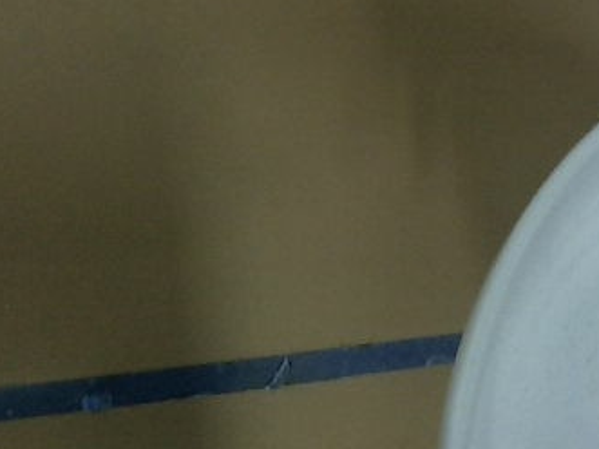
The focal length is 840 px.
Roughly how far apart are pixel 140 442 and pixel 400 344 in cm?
8.0

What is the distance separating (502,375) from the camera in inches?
7.00

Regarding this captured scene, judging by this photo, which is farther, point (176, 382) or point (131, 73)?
point (176, 382)

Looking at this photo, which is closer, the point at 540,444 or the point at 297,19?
the point at 540,444

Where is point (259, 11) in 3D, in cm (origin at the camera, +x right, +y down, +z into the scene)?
(-1.0, -5.4, 21.6)

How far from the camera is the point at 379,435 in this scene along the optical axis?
0.258 m

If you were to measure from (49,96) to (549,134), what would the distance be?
0.136m

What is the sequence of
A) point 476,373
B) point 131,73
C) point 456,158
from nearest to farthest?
point 476,373 < point 131,73 < point 456,158

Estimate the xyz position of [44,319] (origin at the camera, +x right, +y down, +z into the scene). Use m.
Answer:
(-0.068, 0.025, 0.230)

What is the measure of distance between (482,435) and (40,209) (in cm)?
12.4

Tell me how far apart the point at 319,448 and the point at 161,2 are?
137 mm

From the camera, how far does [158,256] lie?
23.0 cm

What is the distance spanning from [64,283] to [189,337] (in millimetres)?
37

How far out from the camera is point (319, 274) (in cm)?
24.0

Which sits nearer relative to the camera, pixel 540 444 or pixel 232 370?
pixel 540 444

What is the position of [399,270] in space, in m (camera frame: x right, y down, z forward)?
(0.029, 0.013, 0.243)

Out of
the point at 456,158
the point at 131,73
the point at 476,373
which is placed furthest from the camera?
the point at 456,158

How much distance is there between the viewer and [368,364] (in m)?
0.251

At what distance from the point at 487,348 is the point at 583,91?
0.328 feet

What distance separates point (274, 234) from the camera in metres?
0.234

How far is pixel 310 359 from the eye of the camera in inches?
9.72

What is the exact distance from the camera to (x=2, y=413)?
0.235 meters

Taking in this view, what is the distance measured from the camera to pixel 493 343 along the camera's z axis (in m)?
0.174
